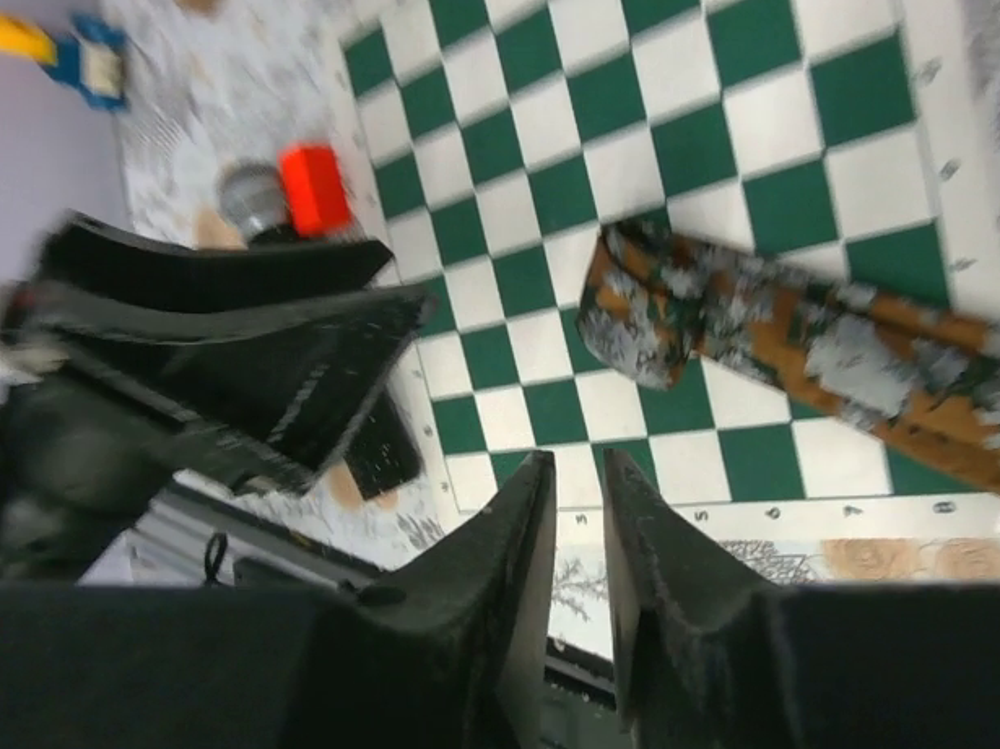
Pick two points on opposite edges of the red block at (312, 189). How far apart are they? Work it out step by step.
Actual size ~ 3.4 cm
Edges: (286, 196), (339, 182)
Apparent size = sqrt((339 - 286)**2 + (196 - 182)**2) = 55 px
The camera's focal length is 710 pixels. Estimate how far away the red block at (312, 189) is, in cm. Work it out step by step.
Distance from the camera = focal length * actual size / apparent size = 710 * 3.4 / 55 = 43.9 cm
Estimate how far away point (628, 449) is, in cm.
37.1
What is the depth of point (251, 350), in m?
0.234
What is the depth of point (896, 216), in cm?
28.1
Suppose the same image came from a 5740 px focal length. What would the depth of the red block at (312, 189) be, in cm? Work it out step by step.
Distance from the camera = focal length * actual size / apparent size = 5740 * 3.4 / 55 = 354.8 cm
